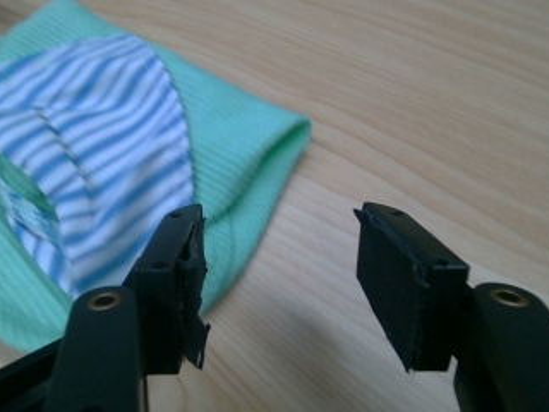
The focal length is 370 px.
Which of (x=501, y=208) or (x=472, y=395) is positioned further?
(x=501, y=208)

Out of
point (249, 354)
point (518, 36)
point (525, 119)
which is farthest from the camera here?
point (518, 36)

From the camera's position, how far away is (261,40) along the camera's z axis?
21.5 centimetres

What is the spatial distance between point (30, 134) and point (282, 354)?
0.116 metres

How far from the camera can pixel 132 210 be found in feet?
0.394

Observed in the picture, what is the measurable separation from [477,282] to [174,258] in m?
0.119

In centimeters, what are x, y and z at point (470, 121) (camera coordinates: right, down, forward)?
(9.4, -4.1, 18.5)

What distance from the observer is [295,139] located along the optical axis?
0.163 metres

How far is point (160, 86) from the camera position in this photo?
163mm

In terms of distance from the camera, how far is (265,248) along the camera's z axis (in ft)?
0.477

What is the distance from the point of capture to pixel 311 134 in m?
0.177

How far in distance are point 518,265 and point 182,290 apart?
132 mm

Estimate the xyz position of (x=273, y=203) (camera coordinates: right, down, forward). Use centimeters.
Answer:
(-0.1, -0.1, 15.3)

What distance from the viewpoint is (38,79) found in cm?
15.8

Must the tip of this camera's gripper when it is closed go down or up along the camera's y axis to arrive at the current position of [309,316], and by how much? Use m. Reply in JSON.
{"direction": "down", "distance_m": 0.032}

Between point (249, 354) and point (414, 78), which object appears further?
point (414, 78)

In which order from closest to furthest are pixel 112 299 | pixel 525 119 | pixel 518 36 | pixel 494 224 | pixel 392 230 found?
1. pixel 112 299
2. pixel 392 230
3. pixel 494 224
4. pixel 525 119
5. pixel 518 36

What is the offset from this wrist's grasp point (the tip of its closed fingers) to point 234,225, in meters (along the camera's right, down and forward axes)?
(-0.017, 0.001, 0.033)

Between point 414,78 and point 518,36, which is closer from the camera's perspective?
point 414,78

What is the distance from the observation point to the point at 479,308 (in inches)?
2.56

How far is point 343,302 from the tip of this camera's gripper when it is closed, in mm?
43

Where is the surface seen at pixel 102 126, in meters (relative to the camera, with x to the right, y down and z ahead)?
(-0.070, -0.032, 0.146)

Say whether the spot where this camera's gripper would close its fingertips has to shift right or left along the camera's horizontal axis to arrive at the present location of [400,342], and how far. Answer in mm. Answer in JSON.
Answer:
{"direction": "right", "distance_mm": 25}

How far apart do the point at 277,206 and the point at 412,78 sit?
0.108m

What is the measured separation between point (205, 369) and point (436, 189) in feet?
0.385

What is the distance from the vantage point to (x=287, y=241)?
14.7cm

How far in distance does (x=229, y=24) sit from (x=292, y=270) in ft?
0.525
